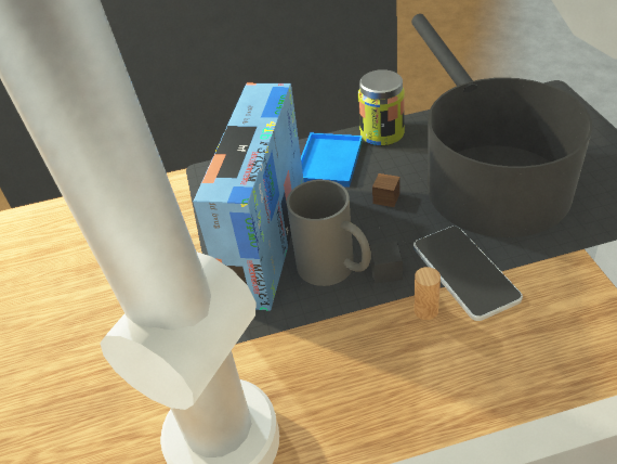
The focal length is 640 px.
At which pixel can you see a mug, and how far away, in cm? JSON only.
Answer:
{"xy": [325, 235], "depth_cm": 73.1}

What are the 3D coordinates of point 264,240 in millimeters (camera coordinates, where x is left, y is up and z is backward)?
(49, -9, -724)

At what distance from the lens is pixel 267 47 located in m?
1.271

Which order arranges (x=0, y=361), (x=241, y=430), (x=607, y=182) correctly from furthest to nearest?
(x=607, y=182)
(x=0, y=361)
(x=241, y=430)

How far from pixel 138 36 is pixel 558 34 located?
1903 mm

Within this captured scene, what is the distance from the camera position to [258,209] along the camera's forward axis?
69.1 cm

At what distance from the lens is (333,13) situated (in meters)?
1.258

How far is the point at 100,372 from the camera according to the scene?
730mm

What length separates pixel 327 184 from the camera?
766 mm

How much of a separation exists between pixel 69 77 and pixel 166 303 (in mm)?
177

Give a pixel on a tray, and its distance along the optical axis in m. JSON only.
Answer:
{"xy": [330, 157], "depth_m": 0.969}

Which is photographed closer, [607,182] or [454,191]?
[454,191]

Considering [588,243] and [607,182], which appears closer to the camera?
[588,243]

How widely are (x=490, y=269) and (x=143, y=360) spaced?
1.482ft

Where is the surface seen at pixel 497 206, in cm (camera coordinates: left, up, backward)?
(-23.1, 3.1, -78.4)

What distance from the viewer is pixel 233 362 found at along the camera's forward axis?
21.95 inches

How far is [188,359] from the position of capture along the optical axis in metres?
0.473

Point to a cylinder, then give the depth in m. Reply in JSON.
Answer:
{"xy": [427, 293], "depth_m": 0.705}

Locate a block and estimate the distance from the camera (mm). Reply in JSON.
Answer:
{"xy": [385, 190], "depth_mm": 864}

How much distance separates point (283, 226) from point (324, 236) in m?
0.093

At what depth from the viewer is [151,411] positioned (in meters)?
0.687
